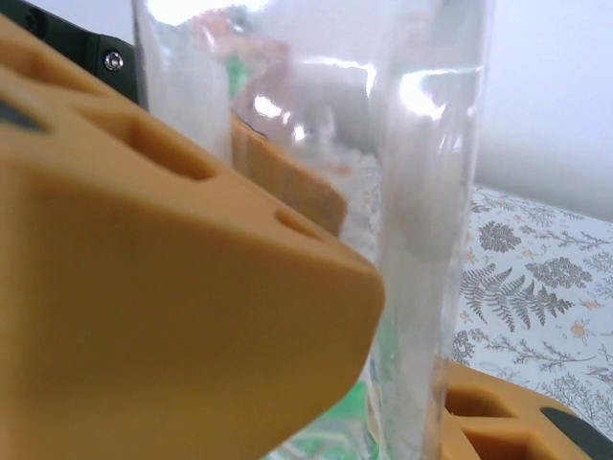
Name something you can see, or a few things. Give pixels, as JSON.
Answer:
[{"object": "bottle", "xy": [421, 192]}]

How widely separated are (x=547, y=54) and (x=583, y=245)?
0.876 ft

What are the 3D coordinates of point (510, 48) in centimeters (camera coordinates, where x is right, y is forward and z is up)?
(28.7, 52.7, 25.5)

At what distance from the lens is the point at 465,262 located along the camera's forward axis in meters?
0.533

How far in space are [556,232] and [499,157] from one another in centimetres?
16.2

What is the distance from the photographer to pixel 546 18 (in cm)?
48.3

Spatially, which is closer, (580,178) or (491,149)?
(580,178)

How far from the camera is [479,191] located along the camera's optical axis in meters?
0.630

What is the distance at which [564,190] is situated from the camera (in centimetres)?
60.4

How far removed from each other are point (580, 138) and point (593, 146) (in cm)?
2.0

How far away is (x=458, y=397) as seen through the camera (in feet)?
0.234

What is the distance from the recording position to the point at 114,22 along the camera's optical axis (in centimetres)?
61.1

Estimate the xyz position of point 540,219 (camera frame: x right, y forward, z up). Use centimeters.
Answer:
(35.2, 56.5, 1.4)

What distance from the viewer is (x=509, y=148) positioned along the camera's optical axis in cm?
61.8

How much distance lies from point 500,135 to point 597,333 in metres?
0.328

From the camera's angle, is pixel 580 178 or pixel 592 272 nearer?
pixel 592 272

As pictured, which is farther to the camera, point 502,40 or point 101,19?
point 101,19

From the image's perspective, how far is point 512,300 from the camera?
47.8cm
